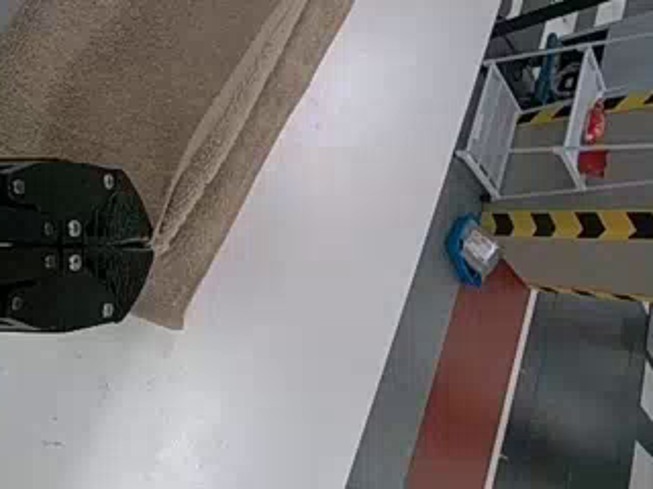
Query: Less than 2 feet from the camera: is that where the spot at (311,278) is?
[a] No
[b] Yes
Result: b
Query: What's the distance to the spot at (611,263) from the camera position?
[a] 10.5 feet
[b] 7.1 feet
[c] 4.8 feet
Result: b
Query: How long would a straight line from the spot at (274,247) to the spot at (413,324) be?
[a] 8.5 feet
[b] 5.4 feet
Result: b
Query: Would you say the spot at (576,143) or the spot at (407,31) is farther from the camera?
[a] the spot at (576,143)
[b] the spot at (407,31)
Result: a
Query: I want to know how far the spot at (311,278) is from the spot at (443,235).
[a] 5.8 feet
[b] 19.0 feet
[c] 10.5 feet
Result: a
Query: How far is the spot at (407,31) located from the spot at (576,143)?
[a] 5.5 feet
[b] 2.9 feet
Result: a
